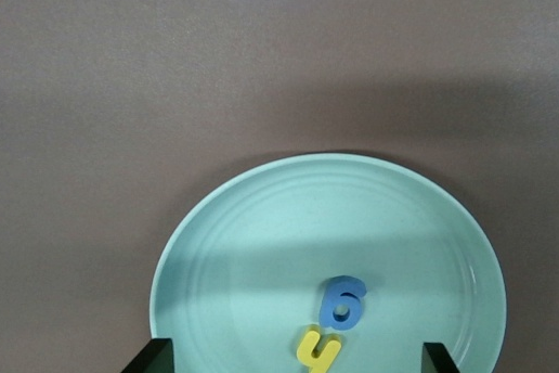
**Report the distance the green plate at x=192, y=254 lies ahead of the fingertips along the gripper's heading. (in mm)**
77 mm.

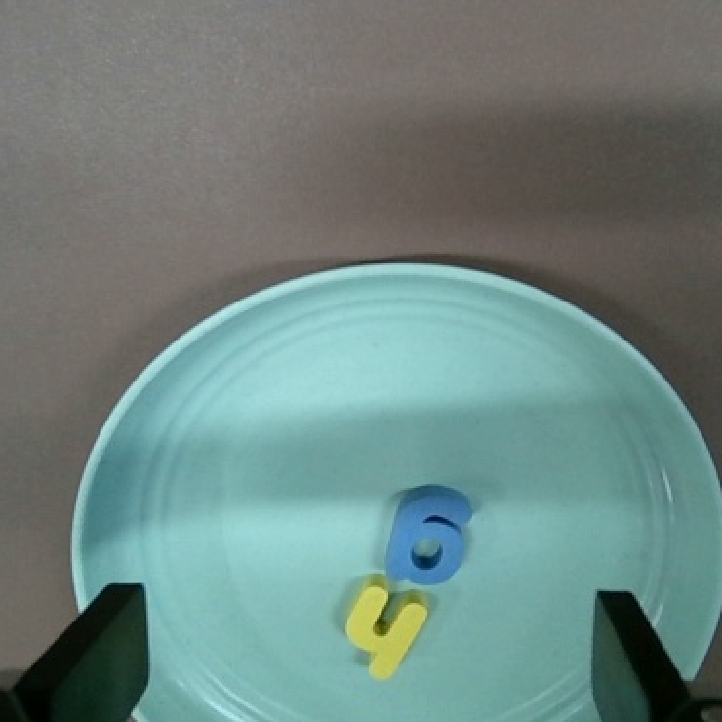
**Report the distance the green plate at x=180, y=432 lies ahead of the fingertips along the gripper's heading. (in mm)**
74 mm.

